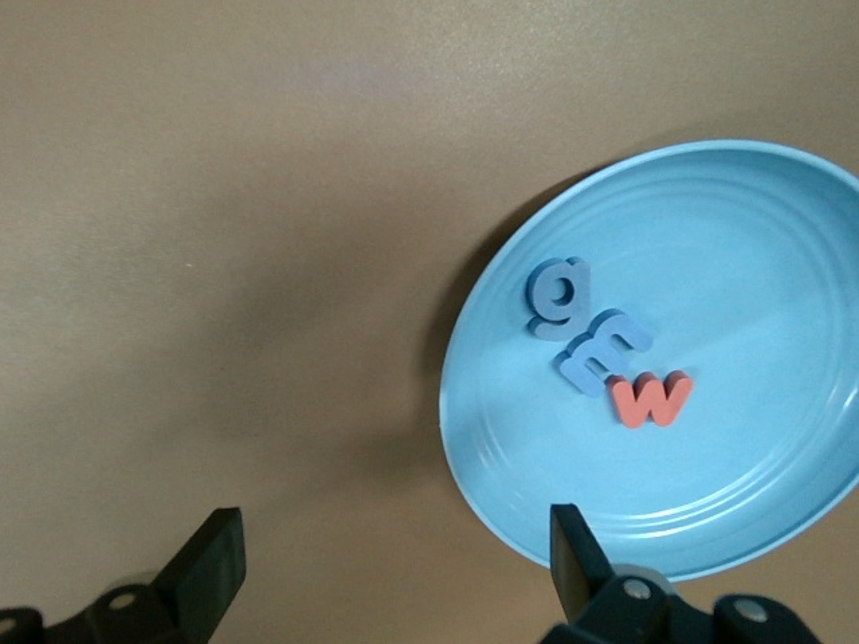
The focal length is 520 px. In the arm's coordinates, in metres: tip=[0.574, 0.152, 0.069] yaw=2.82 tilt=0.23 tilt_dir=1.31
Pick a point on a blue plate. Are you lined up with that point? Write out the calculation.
Blue plate: pixel (752, 201)
Where the gripper would land: (403, 400)
Error right in the image ≈ 0.139 m
Error up in the image ≈ 0.086 m
Image right, in the arm's axes = (cos(yaw), sin(yaw)) = (cos(2.82), sin(2.82)) = (-0.949, 0.316)
Image up, in the arm's axes = (-sin(yaw), cos(yaw)) = (-0.316, -0.949)
Move = error right · image right + error up · image up = 0.139 · (-0.949, 0.316) + 0.086 · (-0.316, -0.949) = (-0.159, -0.038) m
Target = tip + move = (0.574, 0.152) + (-0.159, -0.038) = (0.415, 0.114) m
Length of the move = √((-0.159)² + (-0.038)²) = 0.163 m
Lined up (within 0.02 m)? 0.163 ≥ 0.02, so no
